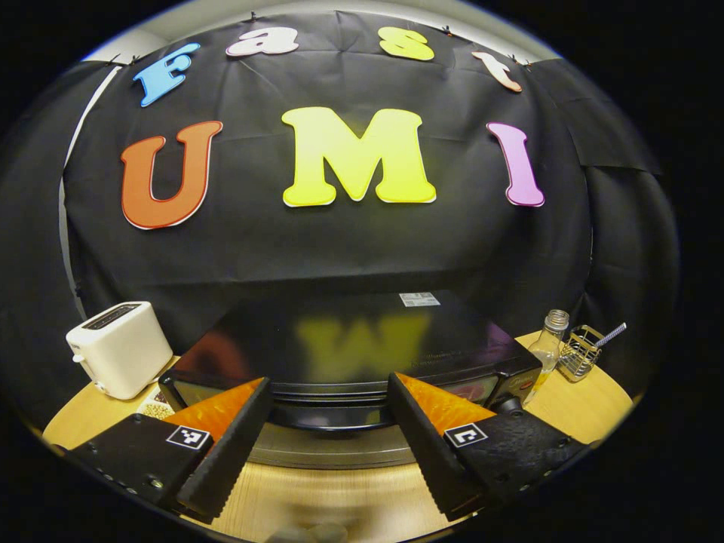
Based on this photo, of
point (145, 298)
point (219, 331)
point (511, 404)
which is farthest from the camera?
point (145, 298)

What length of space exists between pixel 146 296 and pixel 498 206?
34.34 inches

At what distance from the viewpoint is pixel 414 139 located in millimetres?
465

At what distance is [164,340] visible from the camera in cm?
35.9

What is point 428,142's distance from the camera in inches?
18.50

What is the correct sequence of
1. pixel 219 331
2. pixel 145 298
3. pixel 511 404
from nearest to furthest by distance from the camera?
pixel 511 404
pixel 219 331
pixel 145 298

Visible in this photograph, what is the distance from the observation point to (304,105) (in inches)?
16.39

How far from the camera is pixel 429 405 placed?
0.324 feet

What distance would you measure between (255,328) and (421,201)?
0.419 meters

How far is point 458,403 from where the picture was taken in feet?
0.318

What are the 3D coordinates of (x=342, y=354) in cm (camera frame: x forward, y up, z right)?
(17.5, -7.3, -1.4)

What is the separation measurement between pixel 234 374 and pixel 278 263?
327 mm

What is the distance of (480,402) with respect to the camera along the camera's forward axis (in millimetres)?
147

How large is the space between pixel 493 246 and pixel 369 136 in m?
0.399

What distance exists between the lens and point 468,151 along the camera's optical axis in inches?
19.00

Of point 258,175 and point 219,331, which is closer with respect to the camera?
point 219,331

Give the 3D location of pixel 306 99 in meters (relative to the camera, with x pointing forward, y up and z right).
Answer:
(0.414, 0.459, -0.110)

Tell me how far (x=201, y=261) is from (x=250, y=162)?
25.5 centimetres

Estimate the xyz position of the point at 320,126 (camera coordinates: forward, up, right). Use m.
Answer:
(0.430, 0.360, -0.077)

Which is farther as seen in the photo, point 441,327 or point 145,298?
point 145,298

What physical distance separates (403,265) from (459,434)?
428mm

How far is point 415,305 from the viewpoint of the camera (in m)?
0.269

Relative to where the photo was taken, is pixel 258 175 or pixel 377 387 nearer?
pixel 377 387
